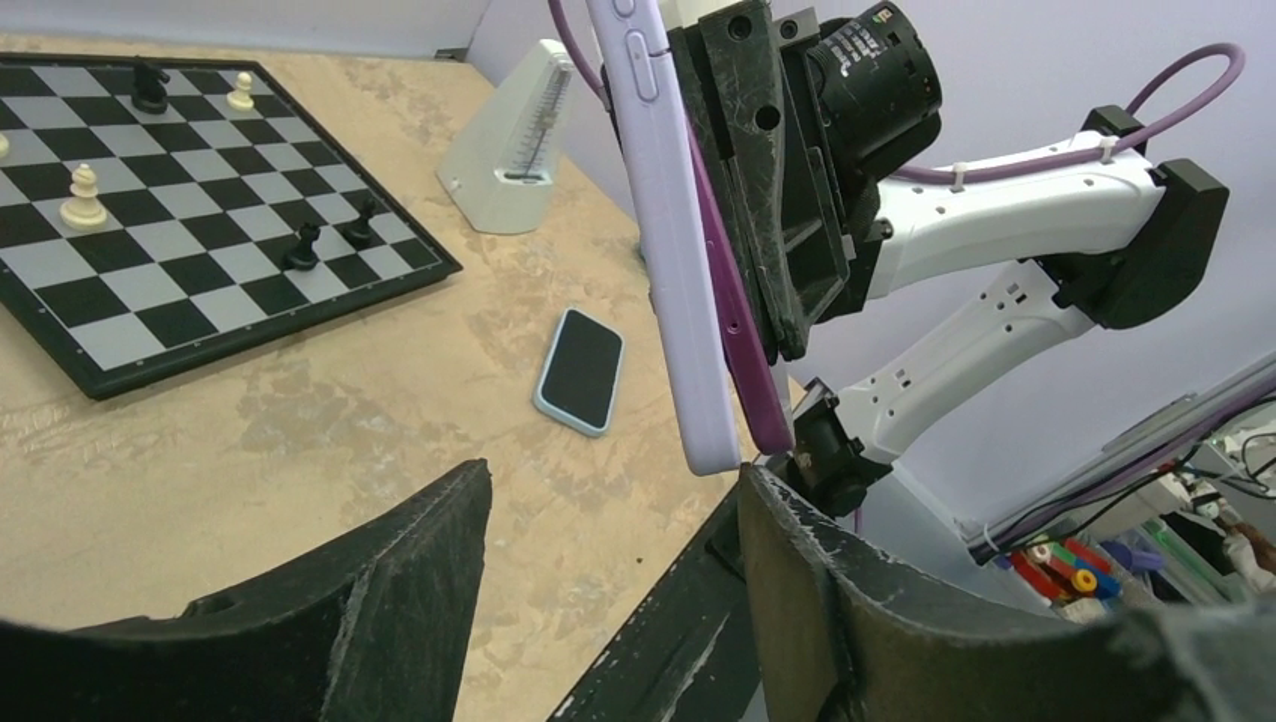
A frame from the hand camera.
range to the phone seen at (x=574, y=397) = 24.0 inches
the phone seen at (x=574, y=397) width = 3.0 inches
